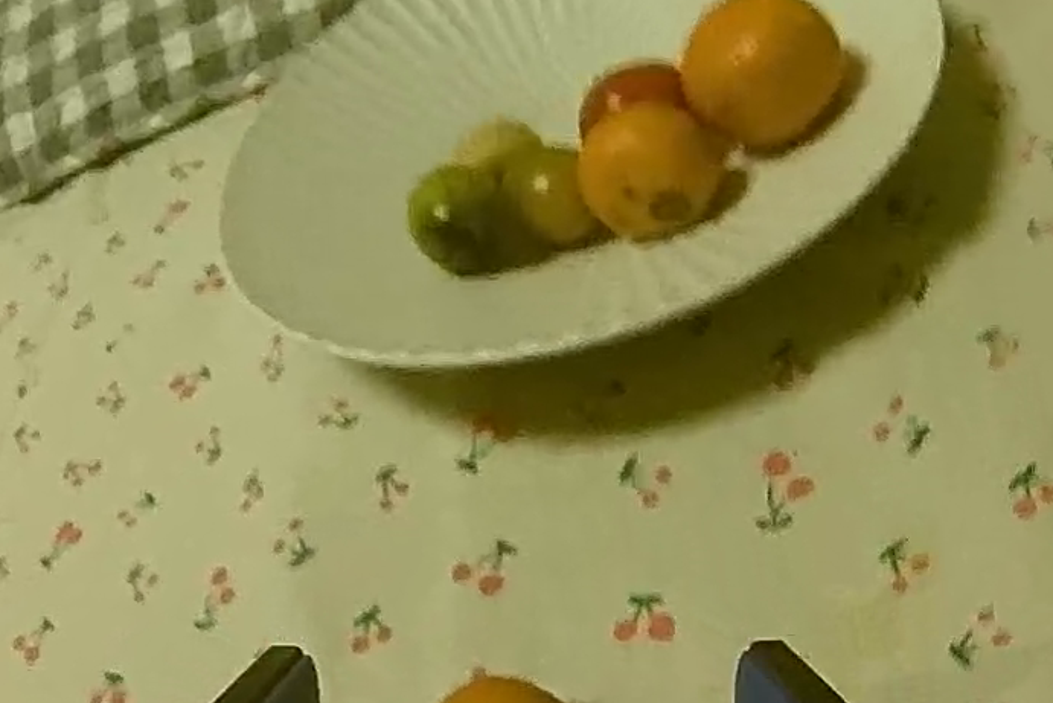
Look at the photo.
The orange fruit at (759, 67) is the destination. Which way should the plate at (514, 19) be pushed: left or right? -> right
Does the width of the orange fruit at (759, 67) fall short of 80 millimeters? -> yes
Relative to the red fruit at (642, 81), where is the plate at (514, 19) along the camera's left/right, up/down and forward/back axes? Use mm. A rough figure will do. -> left by 36 millimeters, then up by 42 millimeters, then forward by 71 millimeters
